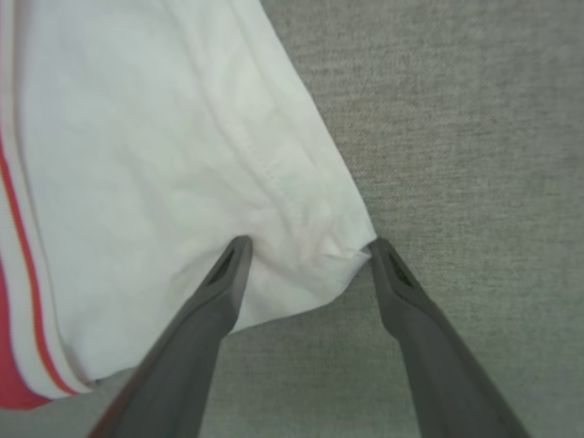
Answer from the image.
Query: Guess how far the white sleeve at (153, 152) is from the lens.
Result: It's about 9.1 cm away.
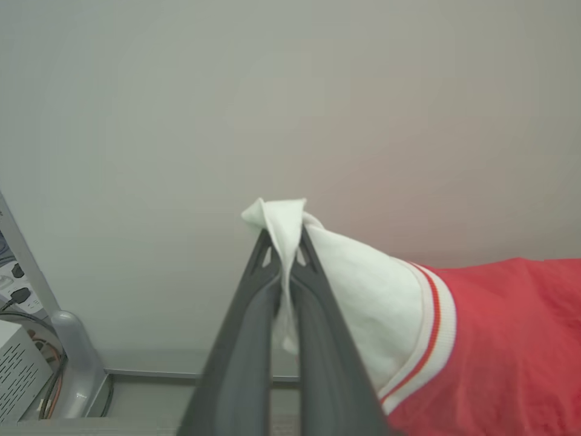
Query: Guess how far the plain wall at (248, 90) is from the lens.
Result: It's about 25.1 cm away.
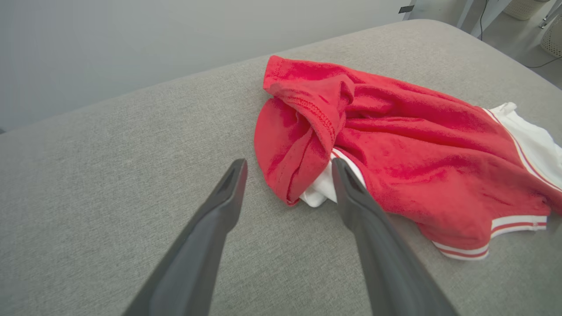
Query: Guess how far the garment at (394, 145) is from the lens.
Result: It's about 20.2 cm away.
